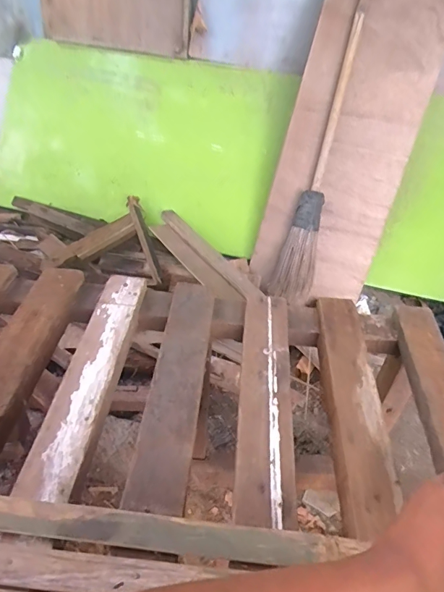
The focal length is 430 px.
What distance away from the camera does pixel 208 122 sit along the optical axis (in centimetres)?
133.9

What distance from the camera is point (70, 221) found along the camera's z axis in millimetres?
1314

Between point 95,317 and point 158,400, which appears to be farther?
point 95,317

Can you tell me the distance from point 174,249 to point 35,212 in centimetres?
47.1

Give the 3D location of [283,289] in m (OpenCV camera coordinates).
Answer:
(0.164, -0.018, 1.150)

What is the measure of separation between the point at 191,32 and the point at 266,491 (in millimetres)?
1355

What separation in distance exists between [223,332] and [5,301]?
31.0cm

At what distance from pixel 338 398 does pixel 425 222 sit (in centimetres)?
90.4

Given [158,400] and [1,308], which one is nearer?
[158,400]

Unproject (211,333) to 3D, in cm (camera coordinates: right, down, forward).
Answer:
(-1.5, 5.3, 60.7)

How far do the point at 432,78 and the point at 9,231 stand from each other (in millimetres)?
1319

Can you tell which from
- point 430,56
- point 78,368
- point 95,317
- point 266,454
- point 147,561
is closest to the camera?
point 147,561

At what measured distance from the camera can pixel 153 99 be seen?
4.525 ft

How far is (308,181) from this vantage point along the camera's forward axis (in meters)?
1.17

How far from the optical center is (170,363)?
535 millimetres

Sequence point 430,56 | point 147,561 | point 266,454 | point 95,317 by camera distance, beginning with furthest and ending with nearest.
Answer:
point 430,56 → point 95,317 → point 266,454 → point 147,561

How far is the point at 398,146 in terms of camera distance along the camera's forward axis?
112.8 centimetres

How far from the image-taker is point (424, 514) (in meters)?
0.35

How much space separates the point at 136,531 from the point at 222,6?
1.32 metres

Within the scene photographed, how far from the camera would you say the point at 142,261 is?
1297 millimetres

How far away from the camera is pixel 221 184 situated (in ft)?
4.43

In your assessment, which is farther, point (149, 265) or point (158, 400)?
point (149, 265)

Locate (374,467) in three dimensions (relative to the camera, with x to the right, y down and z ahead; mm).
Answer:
(158, 178, 445)
